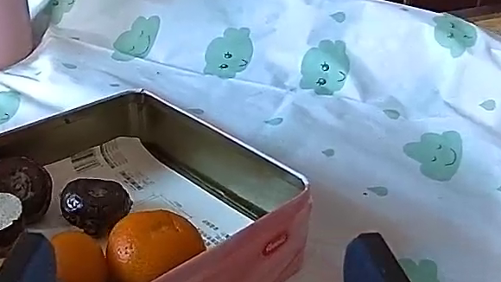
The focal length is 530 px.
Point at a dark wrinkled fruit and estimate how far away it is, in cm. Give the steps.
Pixel: (92, 203)
Edge pixels: (59, 205), (130, 209)
Apparent span = sqrt((130 - 59)^2 + (209 - 205)^2) = 71 px
True span ≈ 3.9 cm
Distance = focal length * true span / apparent span = 530 * 3.9 / 71 = 29.1 cm
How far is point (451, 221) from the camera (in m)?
0.29
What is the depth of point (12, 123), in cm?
39.1
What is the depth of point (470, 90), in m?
0.41
